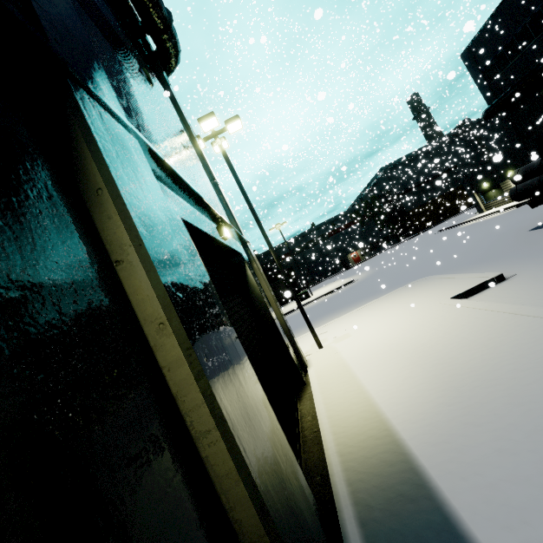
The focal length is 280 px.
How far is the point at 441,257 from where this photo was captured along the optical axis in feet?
63.6

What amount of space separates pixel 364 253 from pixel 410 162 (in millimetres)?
21632

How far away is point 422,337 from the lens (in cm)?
739

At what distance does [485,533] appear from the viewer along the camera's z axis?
2.61 m

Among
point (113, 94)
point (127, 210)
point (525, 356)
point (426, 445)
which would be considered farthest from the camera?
point (525, 356)

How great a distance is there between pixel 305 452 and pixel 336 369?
313cm

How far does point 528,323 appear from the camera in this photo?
18.4 ft

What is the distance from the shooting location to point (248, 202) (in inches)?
445

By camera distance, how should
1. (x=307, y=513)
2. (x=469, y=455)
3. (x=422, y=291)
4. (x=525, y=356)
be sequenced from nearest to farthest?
(x=307, y=513) < (x=469, y=455) < (x=525, y=356) < (x=422, y=291)

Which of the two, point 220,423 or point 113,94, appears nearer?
point 220,423

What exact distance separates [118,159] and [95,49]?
9.93 feet

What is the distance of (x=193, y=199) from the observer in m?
4.63

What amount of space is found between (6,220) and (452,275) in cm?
1403

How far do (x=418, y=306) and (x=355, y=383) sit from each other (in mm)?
5026

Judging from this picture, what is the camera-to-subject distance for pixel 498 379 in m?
4.48

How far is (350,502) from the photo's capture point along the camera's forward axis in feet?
11.9

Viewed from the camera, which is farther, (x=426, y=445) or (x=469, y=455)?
(x=426, y=445)

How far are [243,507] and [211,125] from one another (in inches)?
462

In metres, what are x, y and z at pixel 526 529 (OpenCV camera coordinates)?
(2.26, 2.29, 2.48)

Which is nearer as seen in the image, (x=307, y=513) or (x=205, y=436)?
(x=205, y=436)

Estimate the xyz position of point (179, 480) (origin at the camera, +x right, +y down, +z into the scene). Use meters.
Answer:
(-0.46, 1.05, 1.40)

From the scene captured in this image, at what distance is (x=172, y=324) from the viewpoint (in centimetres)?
171

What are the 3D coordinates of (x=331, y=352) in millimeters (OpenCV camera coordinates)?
(2140, 2875, 9864)
